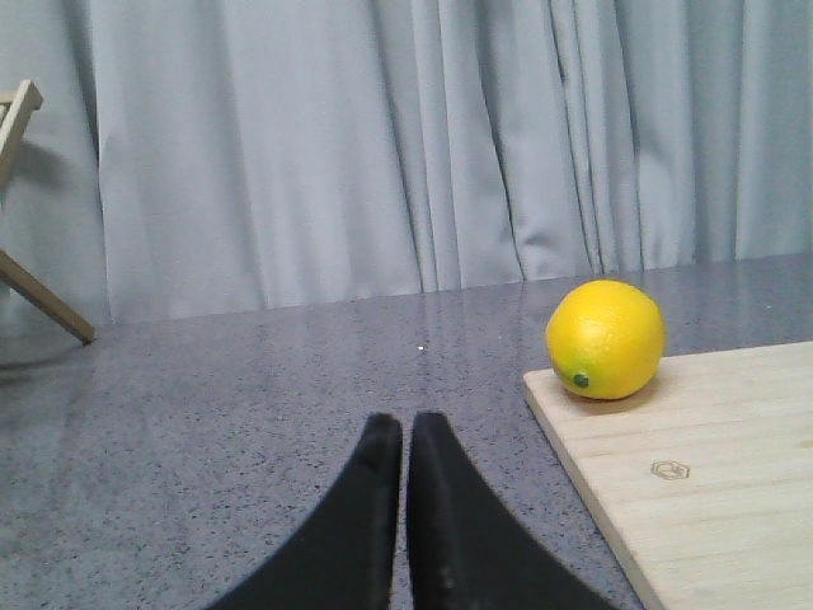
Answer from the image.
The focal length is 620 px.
* **the lemon @ <605, 333> from gripper fingertips (centimeters):** 25.8
